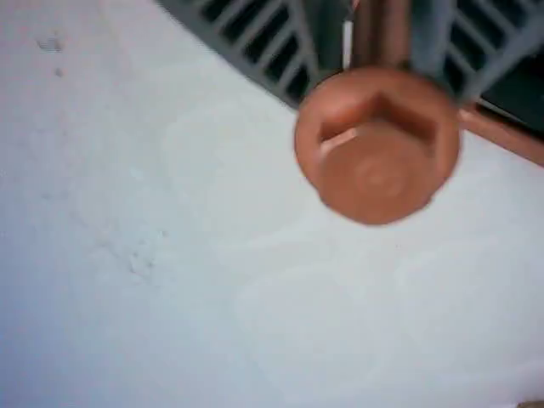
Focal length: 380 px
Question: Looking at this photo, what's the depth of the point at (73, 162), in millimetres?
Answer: About 278 mm.

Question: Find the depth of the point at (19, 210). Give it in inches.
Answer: About 10.1 in.

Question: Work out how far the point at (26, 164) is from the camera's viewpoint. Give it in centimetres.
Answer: About 27.0 cm.

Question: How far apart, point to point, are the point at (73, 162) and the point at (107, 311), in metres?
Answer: About 0.111 m.

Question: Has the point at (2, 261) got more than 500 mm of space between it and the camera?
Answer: No.

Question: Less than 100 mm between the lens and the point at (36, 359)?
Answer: No.

